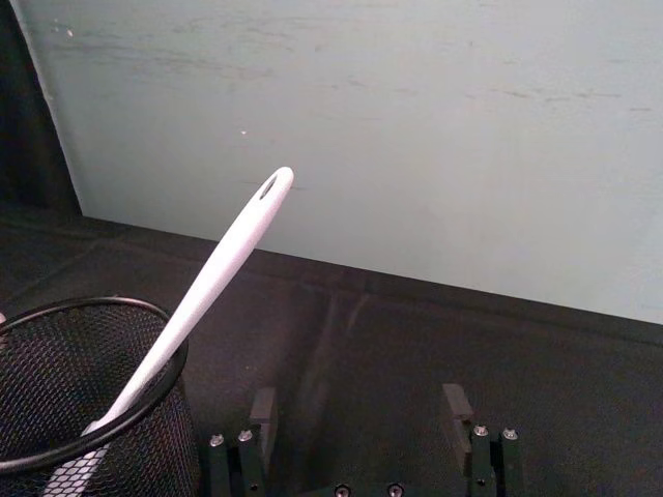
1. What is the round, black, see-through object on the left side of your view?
A mesh container
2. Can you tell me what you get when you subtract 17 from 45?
Subtracting 17 from 45 gives 28.
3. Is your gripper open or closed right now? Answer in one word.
Open
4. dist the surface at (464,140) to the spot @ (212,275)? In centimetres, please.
55.9 cm
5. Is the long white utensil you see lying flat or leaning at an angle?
It is leaning at an angle.
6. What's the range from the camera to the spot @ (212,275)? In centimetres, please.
14.4 cm
